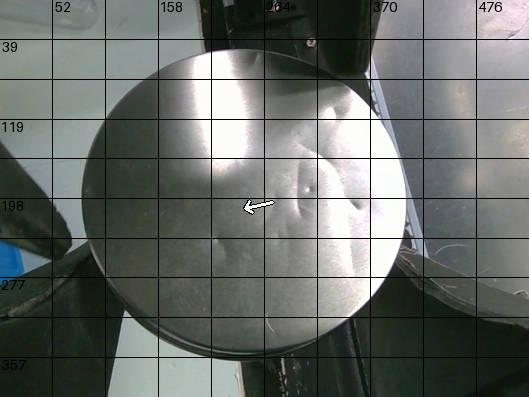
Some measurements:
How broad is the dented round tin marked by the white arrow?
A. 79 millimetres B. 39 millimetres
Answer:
A. 79 millimetres
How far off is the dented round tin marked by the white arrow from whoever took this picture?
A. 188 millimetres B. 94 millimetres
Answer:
B. 94 millimetres
